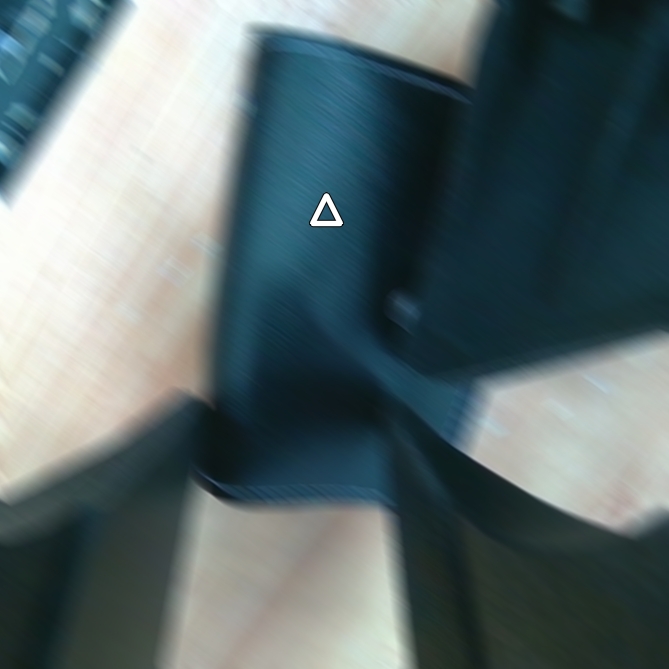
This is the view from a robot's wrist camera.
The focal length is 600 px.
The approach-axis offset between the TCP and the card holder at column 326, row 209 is 2.2 cm.
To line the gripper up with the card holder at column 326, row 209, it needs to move 0.9 cm right.
